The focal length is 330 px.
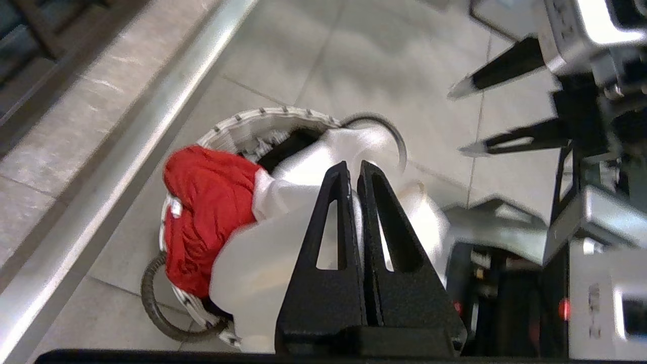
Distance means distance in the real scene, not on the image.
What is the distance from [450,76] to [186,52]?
92.9 centimetres

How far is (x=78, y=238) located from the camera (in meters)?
0.62

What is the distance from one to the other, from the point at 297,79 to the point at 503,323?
2.701ft

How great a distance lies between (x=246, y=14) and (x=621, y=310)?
105.0cm

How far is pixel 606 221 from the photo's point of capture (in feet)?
1.54

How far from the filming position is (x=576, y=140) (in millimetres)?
208

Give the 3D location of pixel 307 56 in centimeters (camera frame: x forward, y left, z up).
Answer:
(105.4, 5.5, 41.7)

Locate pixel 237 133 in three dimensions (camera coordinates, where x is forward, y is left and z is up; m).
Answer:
(0.559, 0.147, 0.090)

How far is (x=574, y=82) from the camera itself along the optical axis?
7.92 inches

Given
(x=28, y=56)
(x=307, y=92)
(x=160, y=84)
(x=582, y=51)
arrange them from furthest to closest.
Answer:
(x=307, y=92), (x=160, y=84), (x=28, y=56), (x=582, y=51)

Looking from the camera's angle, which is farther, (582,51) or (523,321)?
(523,321)

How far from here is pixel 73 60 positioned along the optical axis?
0.50 m

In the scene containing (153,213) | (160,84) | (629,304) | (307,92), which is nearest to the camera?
(629,304)

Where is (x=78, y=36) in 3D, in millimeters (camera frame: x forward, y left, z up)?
(508, 384, 235)

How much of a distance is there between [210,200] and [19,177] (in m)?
0.29

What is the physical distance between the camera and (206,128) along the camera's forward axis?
34.15 inches

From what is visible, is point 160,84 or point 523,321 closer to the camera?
point 523,321

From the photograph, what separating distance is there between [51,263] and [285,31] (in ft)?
2.90

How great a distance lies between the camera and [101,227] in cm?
66.1

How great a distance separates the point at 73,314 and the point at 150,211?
0.812 feet

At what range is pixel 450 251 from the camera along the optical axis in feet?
2.13

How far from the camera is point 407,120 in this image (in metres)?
1.07
